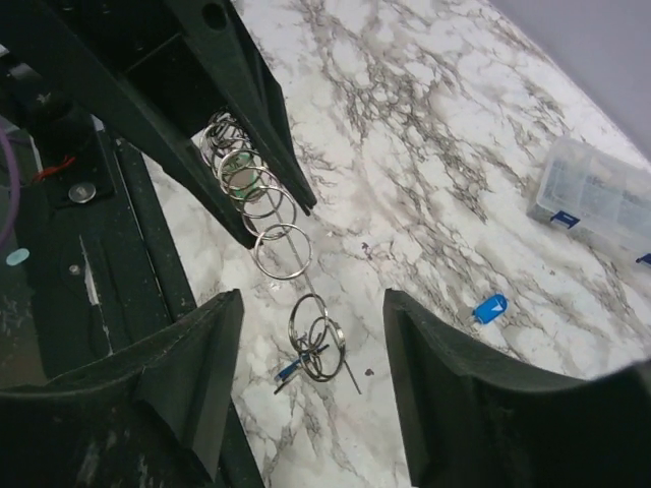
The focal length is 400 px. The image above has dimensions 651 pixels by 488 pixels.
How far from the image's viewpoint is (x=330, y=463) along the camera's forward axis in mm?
382

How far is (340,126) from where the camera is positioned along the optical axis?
1.908 feet

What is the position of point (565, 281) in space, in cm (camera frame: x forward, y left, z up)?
(50.4, -30.2, -4.4)

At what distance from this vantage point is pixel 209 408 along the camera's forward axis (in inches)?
4.06

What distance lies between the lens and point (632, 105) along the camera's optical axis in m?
0.630

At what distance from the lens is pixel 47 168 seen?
1.600ft

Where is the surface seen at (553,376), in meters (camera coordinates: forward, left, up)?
(0.070, -0.040, -0.023)

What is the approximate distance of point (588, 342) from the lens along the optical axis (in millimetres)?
469

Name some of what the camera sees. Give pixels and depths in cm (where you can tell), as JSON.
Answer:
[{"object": "end rings", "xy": [320, 346]}, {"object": "hanging key", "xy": [295, 368], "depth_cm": 41.6}]

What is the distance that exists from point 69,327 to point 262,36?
522 millimetres

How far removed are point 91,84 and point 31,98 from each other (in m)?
0.345

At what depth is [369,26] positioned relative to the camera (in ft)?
2.288

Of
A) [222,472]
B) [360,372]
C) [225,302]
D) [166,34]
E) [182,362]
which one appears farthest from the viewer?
[360,372]

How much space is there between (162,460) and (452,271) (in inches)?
17.93

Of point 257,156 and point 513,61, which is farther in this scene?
point 513,61

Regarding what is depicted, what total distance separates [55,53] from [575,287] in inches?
22.07

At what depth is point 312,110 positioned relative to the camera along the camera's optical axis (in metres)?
0.591

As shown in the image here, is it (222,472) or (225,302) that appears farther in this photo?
(222,472)
